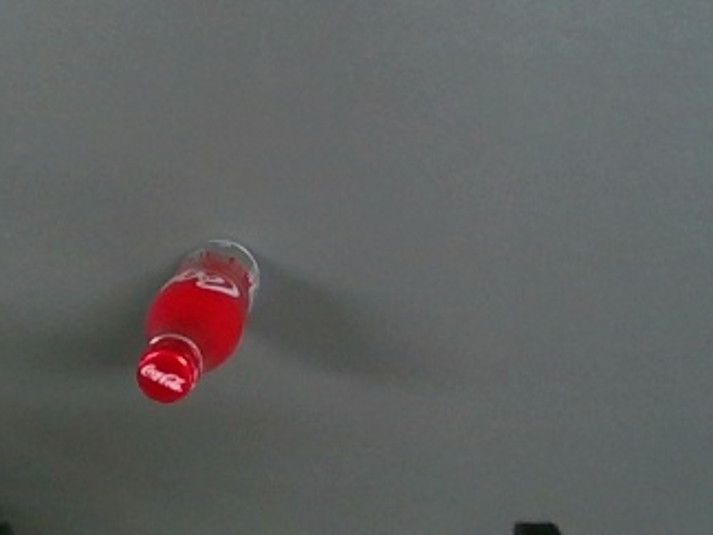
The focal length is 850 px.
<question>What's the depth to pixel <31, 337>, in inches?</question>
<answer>About 22.5 inches.</answer>
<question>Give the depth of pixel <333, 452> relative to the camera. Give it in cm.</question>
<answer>About 60.1 centimetres.</answer>
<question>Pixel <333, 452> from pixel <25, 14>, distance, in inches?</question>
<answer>About 14.1 inches.</answer>
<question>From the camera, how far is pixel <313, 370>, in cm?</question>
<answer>About 58.6 centimetres.</answer>
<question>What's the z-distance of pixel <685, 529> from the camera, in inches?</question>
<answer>About 24.8 inches.</answer>
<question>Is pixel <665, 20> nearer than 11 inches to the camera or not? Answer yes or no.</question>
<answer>No.</answer>
